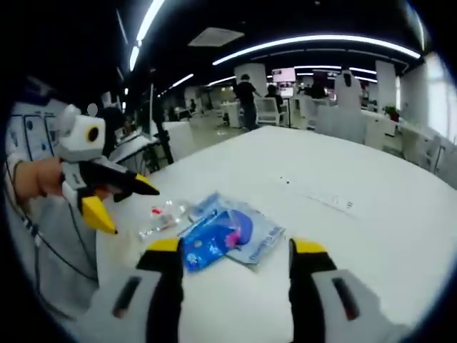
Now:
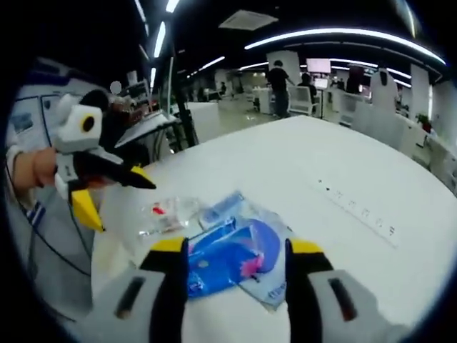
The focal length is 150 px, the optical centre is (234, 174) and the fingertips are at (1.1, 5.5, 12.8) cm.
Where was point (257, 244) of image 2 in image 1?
[235, 223]
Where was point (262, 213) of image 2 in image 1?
[236, 204]
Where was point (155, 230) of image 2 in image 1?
[154, 228]
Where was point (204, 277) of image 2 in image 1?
[199, 254]
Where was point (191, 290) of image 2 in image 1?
[190, 265]
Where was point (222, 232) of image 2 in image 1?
[208, 220]
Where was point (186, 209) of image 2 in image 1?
[177, 210]
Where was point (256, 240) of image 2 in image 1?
[234, 220]
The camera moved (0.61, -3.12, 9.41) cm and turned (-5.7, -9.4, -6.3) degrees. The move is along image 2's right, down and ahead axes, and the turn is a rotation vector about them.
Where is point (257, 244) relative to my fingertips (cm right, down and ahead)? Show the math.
In image 1: (235, 223)
Lens distortion: too large to triangulate
Depth ≈ 19.4 cm
Right of the camera ≈ 3.2 cm
Down from the camera ≈ 9.8 cm
Offset = (right, down, depth) − fingertips = (3.2, 9.8, 19.4) − (1.1, 5.5, 12.8) = (2.1, 4.3, 6.6) cm
If I closed now, would that point be between the fingertips? no
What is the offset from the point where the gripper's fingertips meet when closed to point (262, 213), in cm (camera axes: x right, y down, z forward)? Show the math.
In image 1: (236, 204)
Lens distortion: small
Corrected for the turn = (236, 204) rotated by (5.7, 9.4, 6.3) degrees = (258, 190)
Disparity in y = 190 − 213 = -23 px
Pixels from centre = 190 − 174 = 16 px
Depth = (focal length × move down − pixels from centre × move ahead) ÷ disparity = (150 × (-3.12) − 16 × 9.41) ÷ (-23) = (-468 − 150.56) ÷ (-23) = -618.56 ÷ (-23) = 26.9 cm
Right of the camera ≈ 5.1 cm
Down from the camera ≈ 7.2 cm
Offset = (right, down, depth) − fingertips = (5.1, 7.2, 26.9) − (1.1, 5.5, 12.8) = (4.0, 1.7, 14.1) cm
If I closed now, would that point be between the fingertips? no
